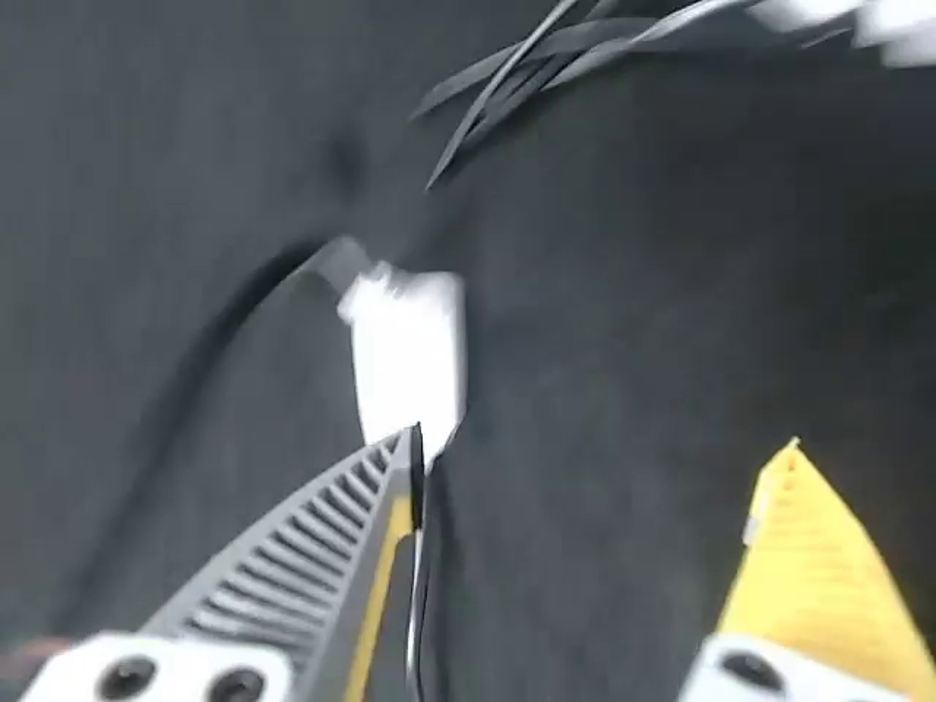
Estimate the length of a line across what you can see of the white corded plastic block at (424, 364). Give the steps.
Real size ≈ 4.1 cm
Edges: (353, 364), (465, 364)
Size in pixels = 465 - 353 = 112 px
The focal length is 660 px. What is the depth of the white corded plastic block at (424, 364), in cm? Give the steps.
Distance = focal length × real size / size in pixels = 660 × 4.1 / 112 = 24.2 cm
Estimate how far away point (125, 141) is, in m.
0.253
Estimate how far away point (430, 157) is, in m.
0.223
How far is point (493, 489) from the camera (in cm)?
23.0
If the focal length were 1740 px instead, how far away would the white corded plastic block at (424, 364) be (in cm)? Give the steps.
Distance = focal length × real size / size in pixels = 1740 × 4.1 / 112 = 63.7 cm
